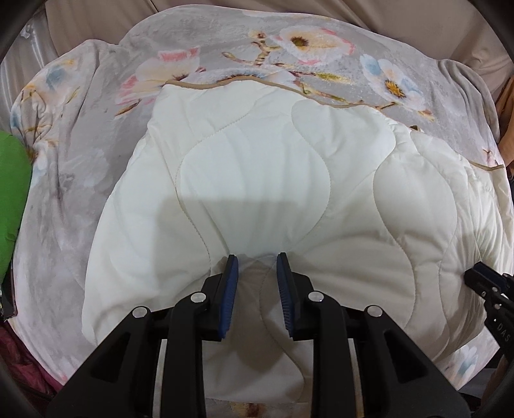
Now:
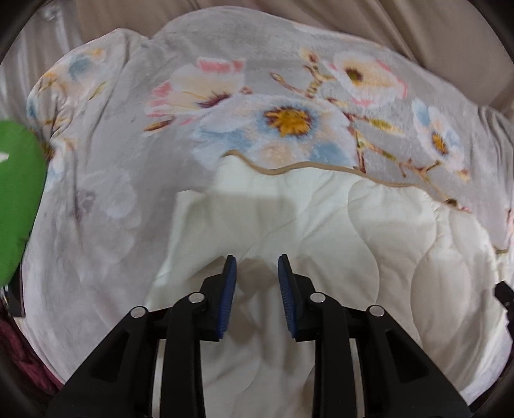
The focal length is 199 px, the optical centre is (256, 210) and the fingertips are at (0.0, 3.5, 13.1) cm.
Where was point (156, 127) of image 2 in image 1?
[125, 110]
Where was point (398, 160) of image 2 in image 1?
[347, 101]
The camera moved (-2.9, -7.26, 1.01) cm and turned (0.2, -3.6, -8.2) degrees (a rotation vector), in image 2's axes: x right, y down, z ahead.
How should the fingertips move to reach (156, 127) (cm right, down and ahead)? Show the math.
In image 1: (125, 110)
Lens distortion: too large to triangulate
Estimated depth ≈ 25.9 cm
Right of the camera ≈ -15.5 cm
Down from the camera ≈ -12.8 cm
Offset = (right, down, depth) − fingertips = (-15.5, -12.8, 25.9) − (0.0, 3.5, 13.1) = (-15.5, -16.3, 12.8) cm
Between the fingers? no
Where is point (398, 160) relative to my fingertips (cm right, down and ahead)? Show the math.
In image 1: (347, 101)
Lens distortion: too large to triangulate
Estimated depth ≈ 23.5 cm
Right of the camera ≈ 21.1 cm
Down from the camera ≈ -7.4 cm
Offset = (right, down, depth) − fingertips = (21.1, -7.4, 23.5) − (0.0, 3.5, 13.1) = (21.1, -10.9, 10.4) cm
Between the fingers? no
